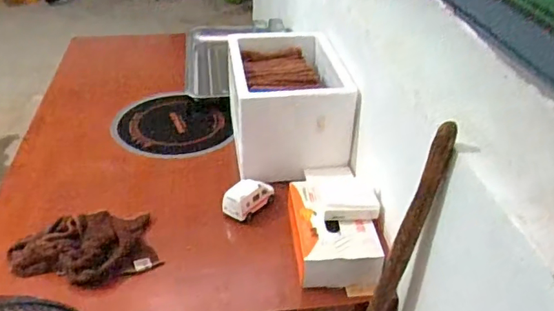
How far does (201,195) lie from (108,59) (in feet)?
2.579

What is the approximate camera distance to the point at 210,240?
96.1cm

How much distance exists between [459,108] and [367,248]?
0.887ft

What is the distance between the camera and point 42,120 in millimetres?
1228

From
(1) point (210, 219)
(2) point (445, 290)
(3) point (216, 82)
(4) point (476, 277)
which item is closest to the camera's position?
(4) point (476, 277)

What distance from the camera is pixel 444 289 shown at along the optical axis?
64.5 cm

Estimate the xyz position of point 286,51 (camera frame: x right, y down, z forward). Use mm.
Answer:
(21, -234, 1157)

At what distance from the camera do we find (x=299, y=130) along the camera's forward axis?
980 millimetres

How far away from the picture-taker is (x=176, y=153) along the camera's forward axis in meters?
1.172

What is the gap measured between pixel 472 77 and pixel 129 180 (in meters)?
0.687

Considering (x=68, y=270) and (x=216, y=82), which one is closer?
(x=68, y=270)

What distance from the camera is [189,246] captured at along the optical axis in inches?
37.24

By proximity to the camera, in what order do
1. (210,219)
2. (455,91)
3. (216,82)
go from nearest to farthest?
1. (455,91)
2. (210,219)
3. (216,82)

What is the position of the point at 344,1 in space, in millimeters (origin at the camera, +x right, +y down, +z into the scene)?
(150, -343, 1141)

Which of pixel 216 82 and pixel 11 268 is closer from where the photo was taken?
pixel 11 268

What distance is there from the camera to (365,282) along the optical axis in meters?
0.829

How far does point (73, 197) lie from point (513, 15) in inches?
34.96

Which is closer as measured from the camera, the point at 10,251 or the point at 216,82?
the point at 10,251

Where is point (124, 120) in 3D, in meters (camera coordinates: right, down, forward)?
(-0.378, -0.087, 1.270)

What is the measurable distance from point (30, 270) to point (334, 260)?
0.490m

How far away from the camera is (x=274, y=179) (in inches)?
40.79

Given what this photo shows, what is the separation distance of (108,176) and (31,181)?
146 mm

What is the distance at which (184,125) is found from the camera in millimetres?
1240
